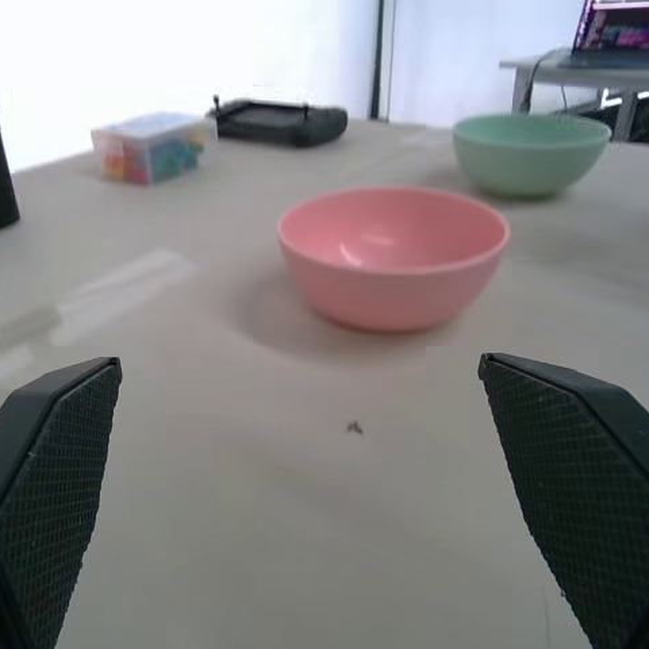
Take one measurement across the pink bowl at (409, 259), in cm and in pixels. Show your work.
Actual size ≈ 11.8 cm
Edges: (285, 259), (499, 259)
Size in the image = 499 - 285 = 214 px
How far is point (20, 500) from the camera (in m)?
0.062
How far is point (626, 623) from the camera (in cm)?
6.4
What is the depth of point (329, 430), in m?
0.258
